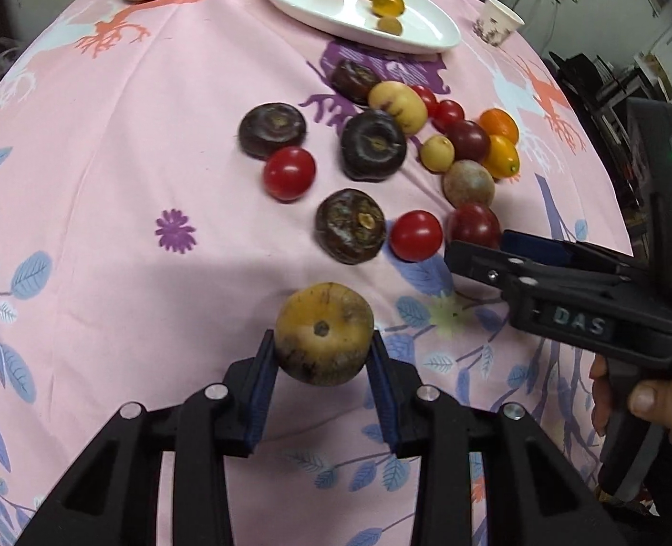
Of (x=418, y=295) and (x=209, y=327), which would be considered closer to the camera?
(x=209, y=327)

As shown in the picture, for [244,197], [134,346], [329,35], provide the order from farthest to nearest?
[329,35], [244,197], [134,346]

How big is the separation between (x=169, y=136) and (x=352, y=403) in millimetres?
200

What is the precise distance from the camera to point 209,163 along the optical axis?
0.16 m

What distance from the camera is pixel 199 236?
14.8cm

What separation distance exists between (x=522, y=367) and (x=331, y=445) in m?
0.16

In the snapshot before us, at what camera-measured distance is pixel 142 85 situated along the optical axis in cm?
15.7

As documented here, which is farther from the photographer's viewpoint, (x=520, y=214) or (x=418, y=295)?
(x=520, y=214)

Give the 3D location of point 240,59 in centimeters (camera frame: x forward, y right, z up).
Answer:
(18.7, -7.8, 17.8)

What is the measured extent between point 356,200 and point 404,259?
1.81 inches

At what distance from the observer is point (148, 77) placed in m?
0.16

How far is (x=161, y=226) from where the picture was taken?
142 millimetres

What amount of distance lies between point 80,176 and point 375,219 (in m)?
0.20

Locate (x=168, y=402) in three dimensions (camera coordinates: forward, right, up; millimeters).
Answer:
(122, -85, -68)

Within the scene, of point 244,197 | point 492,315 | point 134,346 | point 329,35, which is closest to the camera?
point 134,346

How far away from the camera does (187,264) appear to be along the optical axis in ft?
0.47

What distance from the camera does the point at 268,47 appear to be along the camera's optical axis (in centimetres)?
19.4

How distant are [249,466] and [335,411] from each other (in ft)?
0.18

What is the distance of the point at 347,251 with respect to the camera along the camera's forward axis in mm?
155

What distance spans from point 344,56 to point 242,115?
0.13m

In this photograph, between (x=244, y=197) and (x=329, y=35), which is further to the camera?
(x=329, y=35)

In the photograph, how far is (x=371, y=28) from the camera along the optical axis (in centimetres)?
24.5

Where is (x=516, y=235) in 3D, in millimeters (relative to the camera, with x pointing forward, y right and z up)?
(185, 133, 26)
